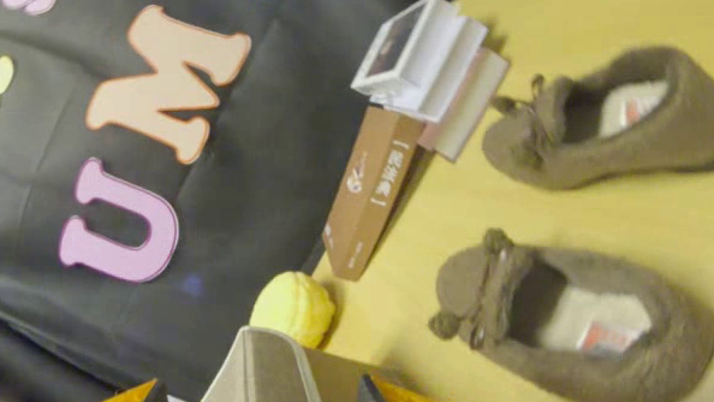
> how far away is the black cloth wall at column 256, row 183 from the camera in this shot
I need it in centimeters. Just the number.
90.7
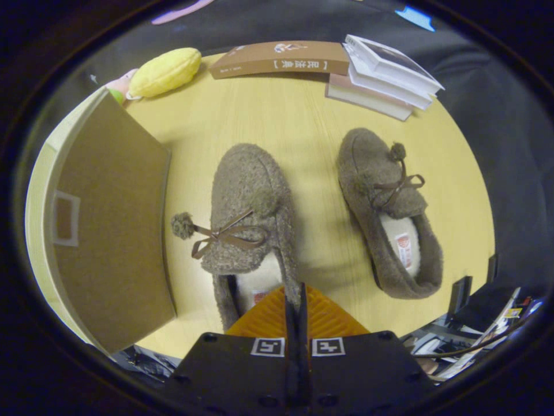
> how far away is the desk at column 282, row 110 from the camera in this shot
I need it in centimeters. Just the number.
26.6
